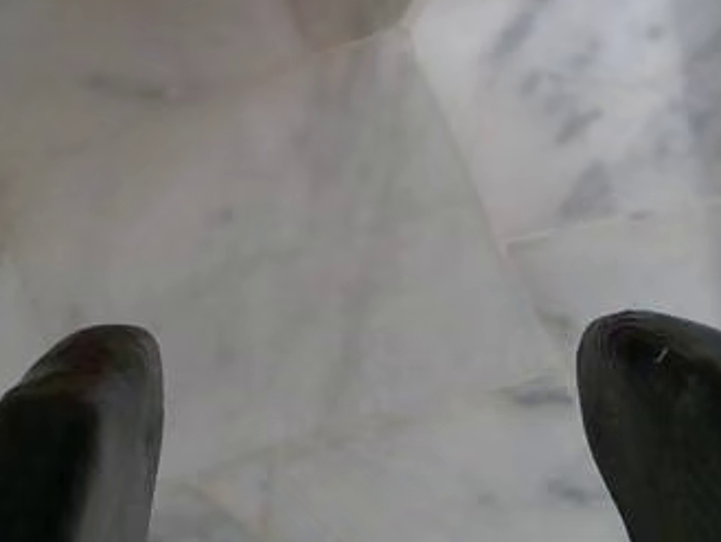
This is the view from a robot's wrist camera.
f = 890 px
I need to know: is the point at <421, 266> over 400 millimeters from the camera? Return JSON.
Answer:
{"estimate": true}
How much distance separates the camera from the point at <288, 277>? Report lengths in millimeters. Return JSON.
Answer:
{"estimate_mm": 738}
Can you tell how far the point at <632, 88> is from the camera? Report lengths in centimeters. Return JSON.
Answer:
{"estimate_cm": 71.6}
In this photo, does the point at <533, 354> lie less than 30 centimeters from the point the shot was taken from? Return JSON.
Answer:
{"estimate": false}
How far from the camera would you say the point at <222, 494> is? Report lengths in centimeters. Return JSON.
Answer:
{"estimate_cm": 70.6}
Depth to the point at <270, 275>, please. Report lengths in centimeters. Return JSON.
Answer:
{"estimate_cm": 74.2}
